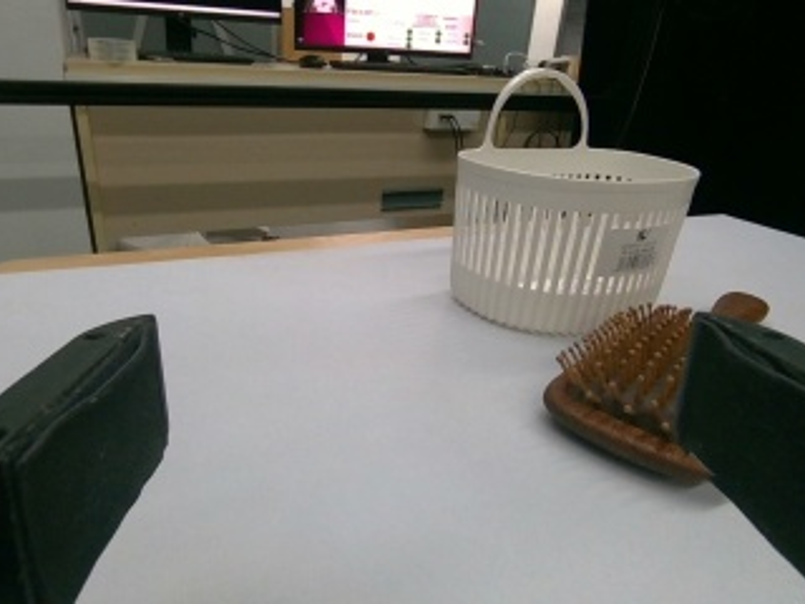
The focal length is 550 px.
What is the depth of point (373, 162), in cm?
158.2
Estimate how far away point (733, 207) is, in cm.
142.7
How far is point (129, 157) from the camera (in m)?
1.339
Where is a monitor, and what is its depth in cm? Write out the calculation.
Position in the image: (376, 28)
Endpoints: (295, 31), (474, 31)
Size in the image = 474 - 295 = 179 px
Physical size ~ 60.4 cm
Depth = focal length * physical size / size in the image = 550 * 60.4 / 179 = 185.6 cm
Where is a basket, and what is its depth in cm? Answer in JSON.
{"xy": [569, 220], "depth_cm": 31.0}
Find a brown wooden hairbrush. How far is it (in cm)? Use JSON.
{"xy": [612, 393], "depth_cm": 24.0}
